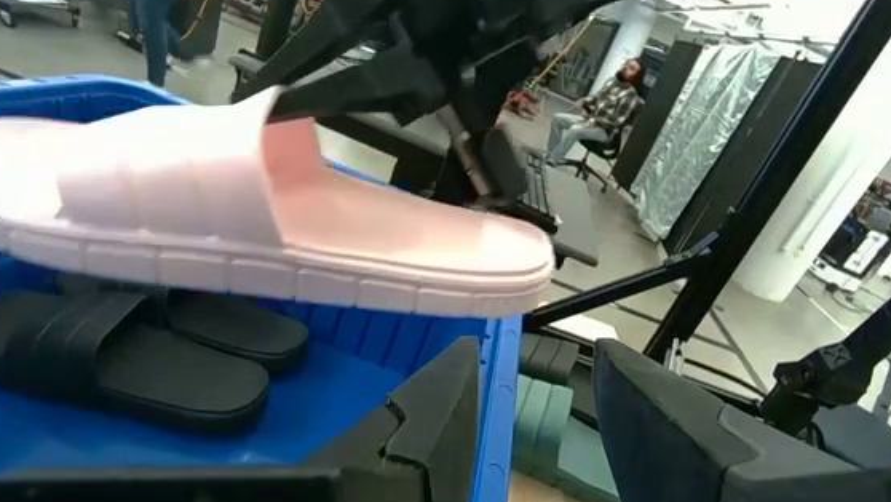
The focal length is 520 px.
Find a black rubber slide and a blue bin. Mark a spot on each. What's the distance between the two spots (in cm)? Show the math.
Black rubber slide: pixel (69, 349), depth ≈ 38.6 cm
Blue bin: pixel (371, 346), depth ≈ 57.3 cm
Difference across the image ≈ 18.7 cm
Depth difference = 57.3 - 38.6 = 18.7 cm
Straight-line distance = sqrt(difference across the image^2 + depth difference^2) = sqrt(18.7^2 + 18.7^2) = 26.4 cm
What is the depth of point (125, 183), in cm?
18.6
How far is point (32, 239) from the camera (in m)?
0.186
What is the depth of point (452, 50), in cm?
23.6
